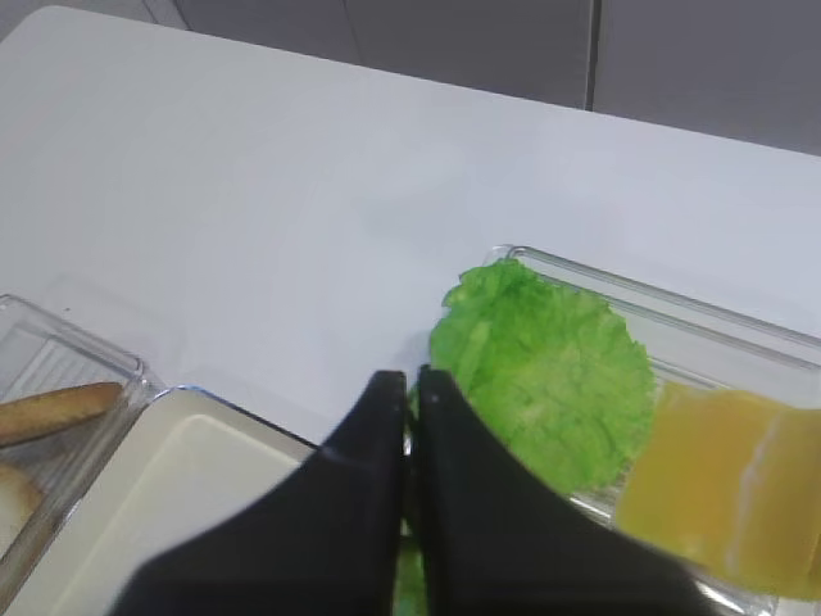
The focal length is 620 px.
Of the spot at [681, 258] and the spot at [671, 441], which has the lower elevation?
The spot at [681, 258] is lower.
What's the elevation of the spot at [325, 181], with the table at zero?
It's 0 mm up.
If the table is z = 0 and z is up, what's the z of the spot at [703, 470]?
Its height is 36 mm.
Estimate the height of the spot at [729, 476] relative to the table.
It's 40 mm up.
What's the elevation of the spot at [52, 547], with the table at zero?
It's 26 mm up.
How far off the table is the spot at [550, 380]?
It's 41 mm up.
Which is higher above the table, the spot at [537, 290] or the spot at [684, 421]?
It's the spot at [537, 290].
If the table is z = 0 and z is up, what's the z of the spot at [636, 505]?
It's 31 mm up.
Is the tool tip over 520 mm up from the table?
No
